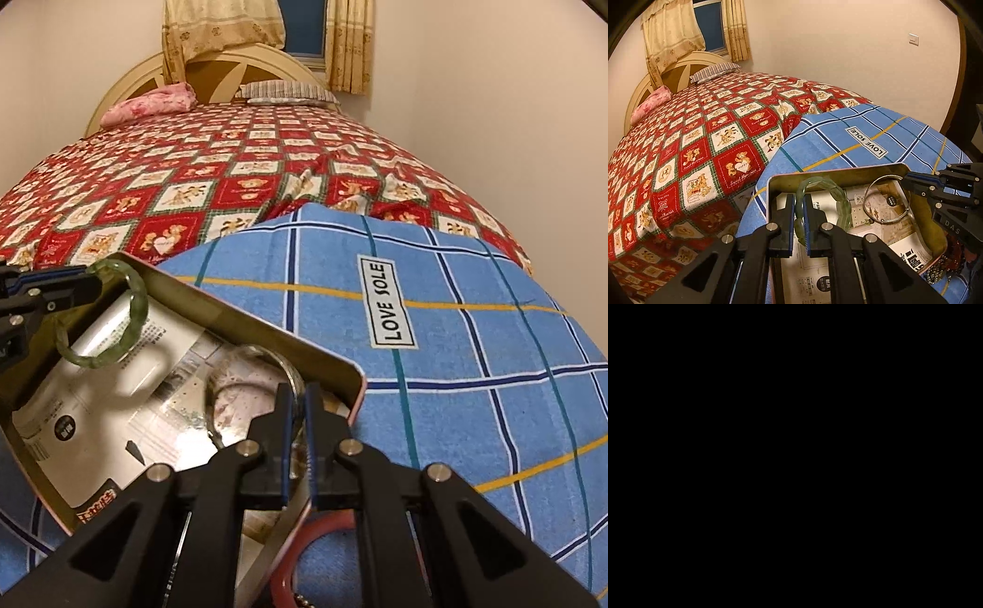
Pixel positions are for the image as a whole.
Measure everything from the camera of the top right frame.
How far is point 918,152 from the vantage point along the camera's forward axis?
0.805 ft

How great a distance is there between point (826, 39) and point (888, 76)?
0.78 meters

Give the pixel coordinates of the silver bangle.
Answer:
(887, 221)

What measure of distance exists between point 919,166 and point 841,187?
195 mm

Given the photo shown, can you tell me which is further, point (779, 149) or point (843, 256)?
point (779, 149)

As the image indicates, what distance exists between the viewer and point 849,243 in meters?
0.06

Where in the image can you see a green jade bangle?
(839,199)

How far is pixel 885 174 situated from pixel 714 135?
14.54 inches

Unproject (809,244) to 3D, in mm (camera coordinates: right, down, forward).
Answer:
(7, 44, 67)

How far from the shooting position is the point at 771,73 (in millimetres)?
2074

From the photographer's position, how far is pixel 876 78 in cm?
101.8

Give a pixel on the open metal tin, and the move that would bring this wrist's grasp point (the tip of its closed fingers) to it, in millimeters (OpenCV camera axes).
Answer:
(772,185), offset (-27, -8, 28)

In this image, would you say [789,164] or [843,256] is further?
[789,164]

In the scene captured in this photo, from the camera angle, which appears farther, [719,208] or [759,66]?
[759,66]

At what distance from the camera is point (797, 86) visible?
561 millimetres

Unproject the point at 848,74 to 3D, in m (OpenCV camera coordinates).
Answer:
(0.536, -0.894, 1.223)

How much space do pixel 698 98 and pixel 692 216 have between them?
80.7 cm

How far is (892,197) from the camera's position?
17.8cm

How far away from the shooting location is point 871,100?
1.20 meters

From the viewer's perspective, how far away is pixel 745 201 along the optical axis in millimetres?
277

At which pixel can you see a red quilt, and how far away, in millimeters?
(690, 140), 309 millimeters
